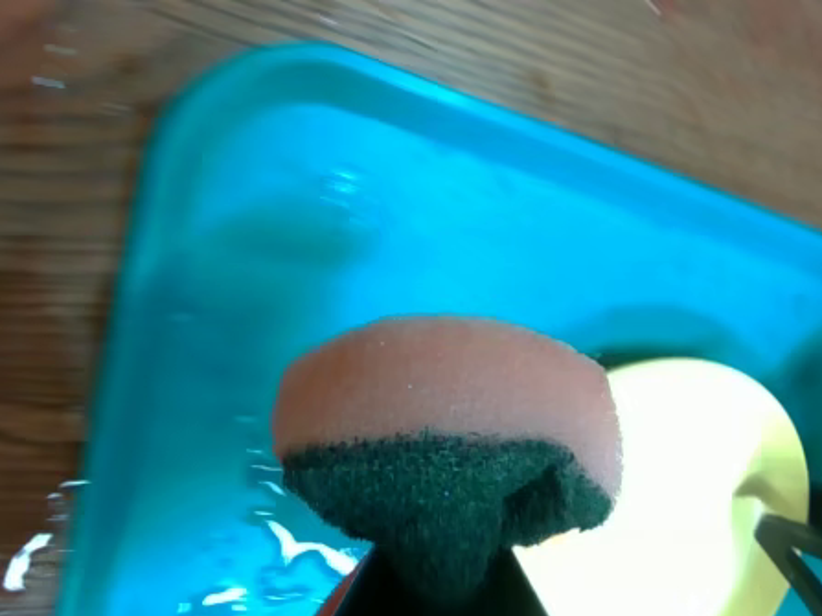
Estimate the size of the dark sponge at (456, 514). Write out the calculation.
True span ≈ 3.5 cm
Opposite edges: (342, 530), (608, 495)
Apparent span = sqrt((608 - 342)^2 + (530 - 495)^2) = 268 px
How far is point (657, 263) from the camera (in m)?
0.243
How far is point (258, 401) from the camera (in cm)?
20.4
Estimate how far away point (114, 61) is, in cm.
17.1
